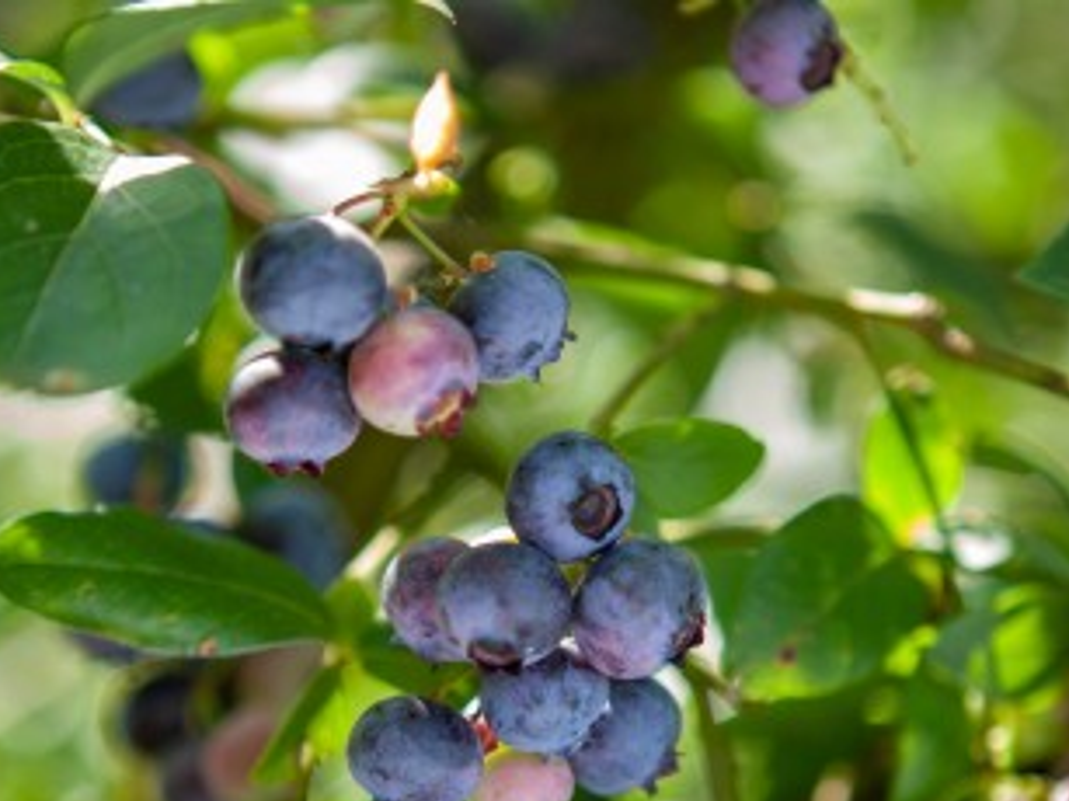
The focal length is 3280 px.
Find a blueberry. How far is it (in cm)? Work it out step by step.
Location: (315, 283)
Opposite edges: (242, 262), (388, 301)
Apparent size = sqrt((388 - 242)^2 + (301 - 262)^2) = 151 px
Real size ≈ 1.4 cm
Depth = focal length * real size / apparent size = 3280 * 1.4 / 151 = 30.4 cm
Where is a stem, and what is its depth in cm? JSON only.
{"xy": [914, 322], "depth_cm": 38.9}
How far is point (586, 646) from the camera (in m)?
0.316
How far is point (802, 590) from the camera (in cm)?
36.7
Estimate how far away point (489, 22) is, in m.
0.520
